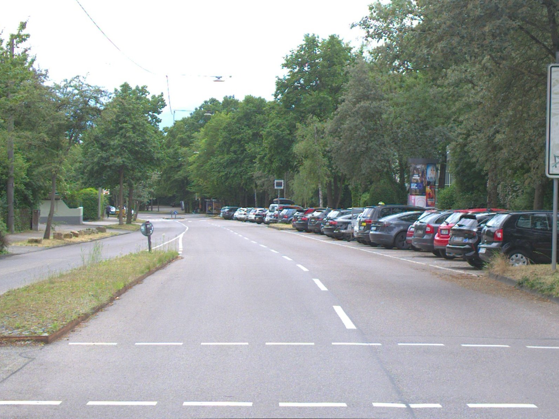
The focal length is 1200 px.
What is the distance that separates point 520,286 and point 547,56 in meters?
5.26

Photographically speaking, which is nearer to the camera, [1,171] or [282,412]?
[282,412]

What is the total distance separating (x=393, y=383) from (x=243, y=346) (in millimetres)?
2815

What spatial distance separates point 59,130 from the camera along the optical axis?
156 ft

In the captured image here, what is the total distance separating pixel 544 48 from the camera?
24.7 metres

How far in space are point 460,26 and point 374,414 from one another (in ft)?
42.4

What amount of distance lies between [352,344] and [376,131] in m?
53.2

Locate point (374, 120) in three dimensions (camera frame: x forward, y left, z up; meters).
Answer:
(66.05, -5.24, 4.88)

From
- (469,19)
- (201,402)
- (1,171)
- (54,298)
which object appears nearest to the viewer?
(201,402)

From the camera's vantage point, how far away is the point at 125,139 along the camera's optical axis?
78.8 m

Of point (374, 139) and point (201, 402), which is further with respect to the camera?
point (374, 139)

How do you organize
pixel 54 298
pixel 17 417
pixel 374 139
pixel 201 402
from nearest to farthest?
pixel 17 417
pixel 201 402
pixel 54 298
pixel 374 139

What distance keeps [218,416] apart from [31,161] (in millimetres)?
49130

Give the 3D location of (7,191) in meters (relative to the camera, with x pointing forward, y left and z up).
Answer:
(55.52, 12.63, 0.84)

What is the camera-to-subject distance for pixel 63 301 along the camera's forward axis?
16403 mm

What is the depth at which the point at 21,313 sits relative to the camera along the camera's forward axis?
14.7m

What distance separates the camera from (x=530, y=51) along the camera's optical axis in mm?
23167

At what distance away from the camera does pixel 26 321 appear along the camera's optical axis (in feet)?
45.3

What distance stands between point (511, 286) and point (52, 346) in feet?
38.5

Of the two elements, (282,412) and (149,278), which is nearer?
(282,412)

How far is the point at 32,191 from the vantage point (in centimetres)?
6082

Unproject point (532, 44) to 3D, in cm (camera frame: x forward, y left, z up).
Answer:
(2419, -511, 331)

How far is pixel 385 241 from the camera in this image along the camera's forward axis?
44.2 m
